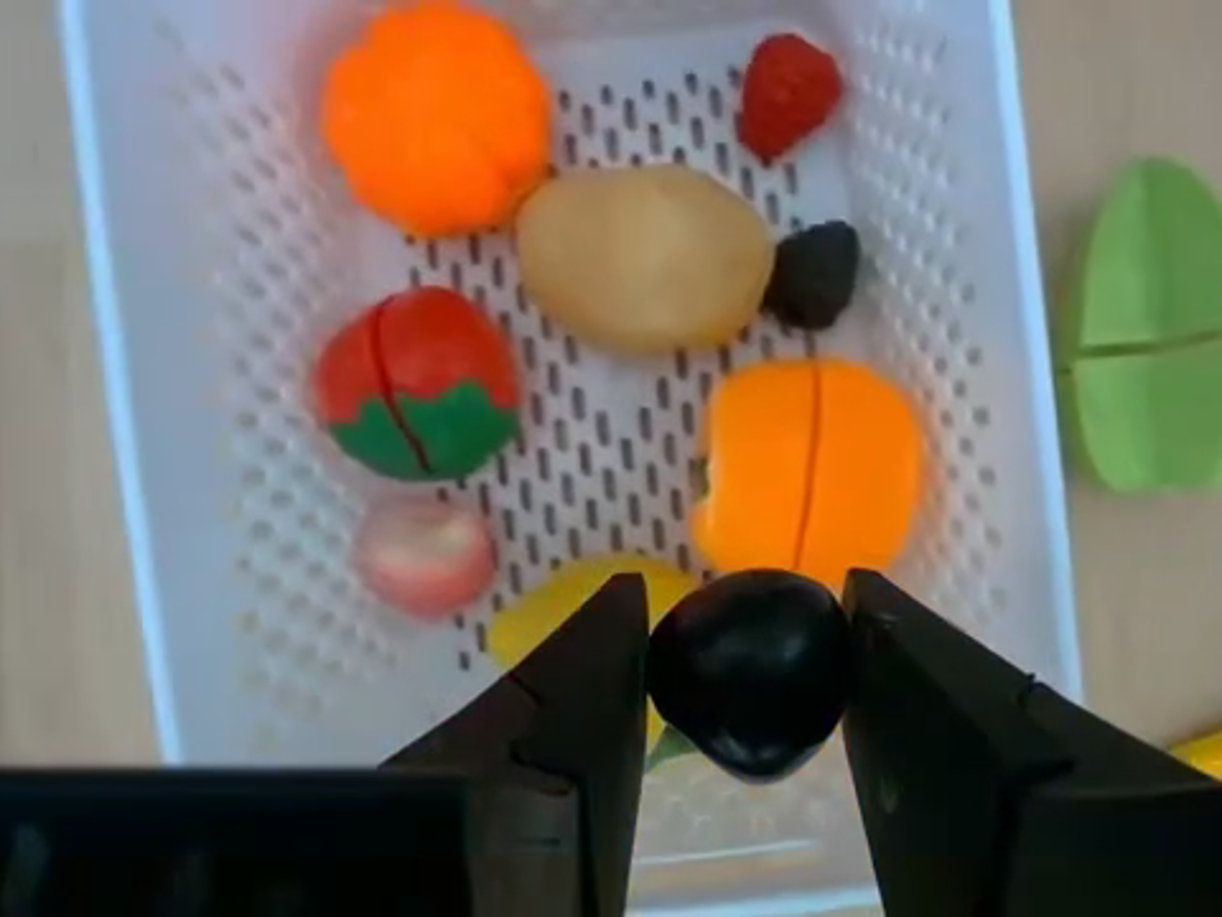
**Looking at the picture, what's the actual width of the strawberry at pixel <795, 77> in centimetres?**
2.6 cm

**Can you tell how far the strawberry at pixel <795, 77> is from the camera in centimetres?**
18.7 cm

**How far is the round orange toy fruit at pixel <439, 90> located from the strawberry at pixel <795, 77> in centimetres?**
7.9 cm

